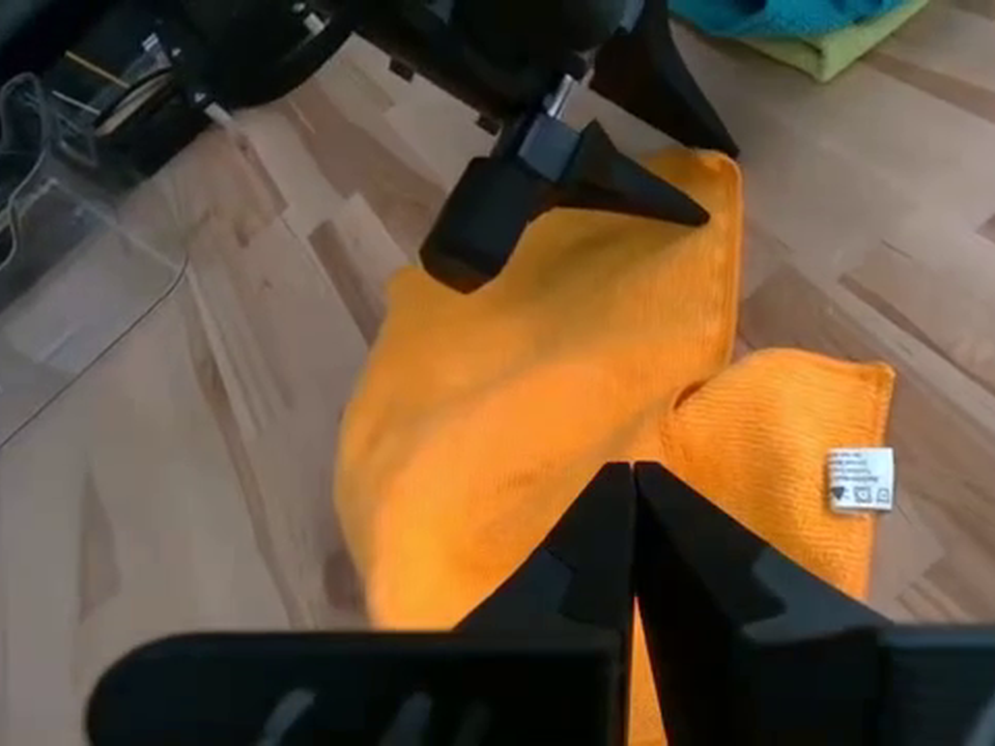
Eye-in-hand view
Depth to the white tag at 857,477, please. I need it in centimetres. 22.4 cm
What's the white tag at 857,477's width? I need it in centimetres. 2.1 cm
